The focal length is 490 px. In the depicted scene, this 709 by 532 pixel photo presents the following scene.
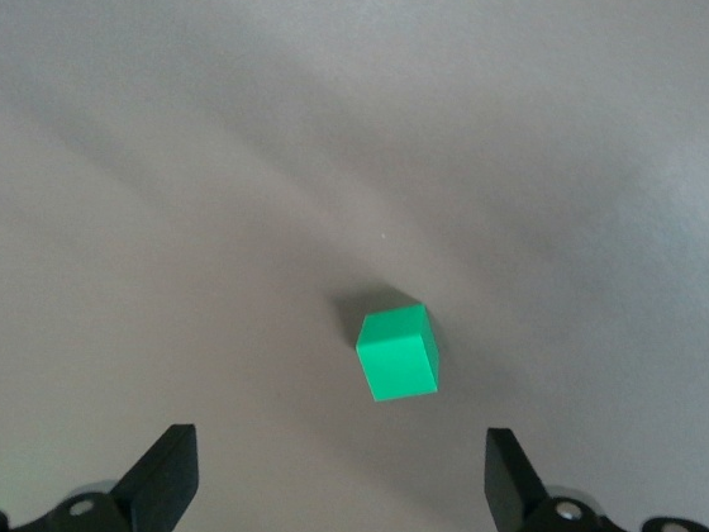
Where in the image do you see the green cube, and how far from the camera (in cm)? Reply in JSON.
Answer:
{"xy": [396, 352], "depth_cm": 24.1}

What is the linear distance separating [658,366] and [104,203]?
0.312 meters

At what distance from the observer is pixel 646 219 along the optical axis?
0.230 meters

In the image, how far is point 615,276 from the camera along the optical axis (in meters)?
0.245

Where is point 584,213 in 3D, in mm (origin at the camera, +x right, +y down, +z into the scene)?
(113, -26, 236)

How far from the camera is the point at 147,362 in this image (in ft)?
1.015

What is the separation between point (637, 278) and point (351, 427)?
0.184 metres

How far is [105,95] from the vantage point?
24.4 cm

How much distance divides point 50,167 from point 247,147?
0.360 ft

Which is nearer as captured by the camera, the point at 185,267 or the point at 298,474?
the point at 185,267

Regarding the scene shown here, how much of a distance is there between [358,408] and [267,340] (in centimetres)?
6.9

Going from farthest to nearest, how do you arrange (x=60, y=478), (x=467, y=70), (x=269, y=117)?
(x=60, y=478) → (x=269, y=117) → (x=467, y=70)

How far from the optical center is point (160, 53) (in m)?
0.232

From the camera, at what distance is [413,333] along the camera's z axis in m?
0.239

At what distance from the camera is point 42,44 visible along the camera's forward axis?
0.239 metres

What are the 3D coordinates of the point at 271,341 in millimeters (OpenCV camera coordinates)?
(-49, 44, 290)

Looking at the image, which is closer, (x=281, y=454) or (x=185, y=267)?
(x=185, y=267)

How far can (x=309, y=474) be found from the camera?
1.066 feet
